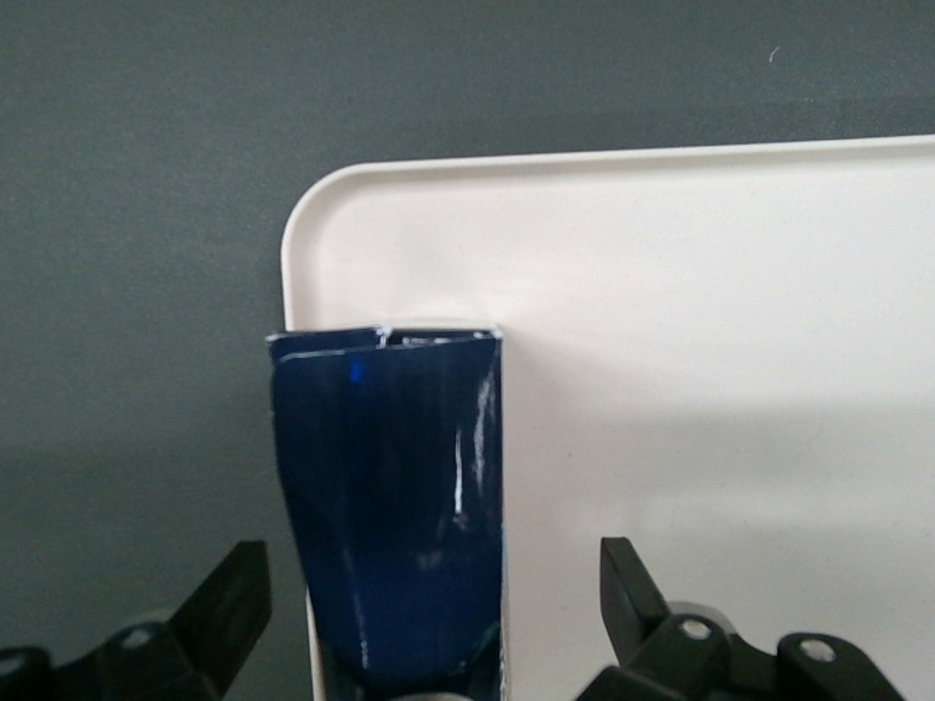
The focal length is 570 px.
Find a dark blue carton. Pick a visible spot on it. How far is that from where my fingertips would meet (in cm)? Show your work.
Where the fingertips would meet: at (429, 539), depth ≈ 16.3 cm
Dark blue carton: at (387, 482), depth ≈ 15.4 cm
Forward = object depth − fingertip depth = 15.4 − 16.3 = -0.9 cm
Right of the fingertips ≈ -1.1 cm
Down from the fingertips ≈ -1.9 cm
Distance = √(forward² + right² + down²) = √((-0.9)² + (-1.1)² + (-1.9)²) = 2.4 cm
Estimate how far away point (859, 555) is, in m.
0.19
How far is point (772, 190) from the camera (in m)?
0.18
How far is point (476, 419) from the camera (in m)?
0.16
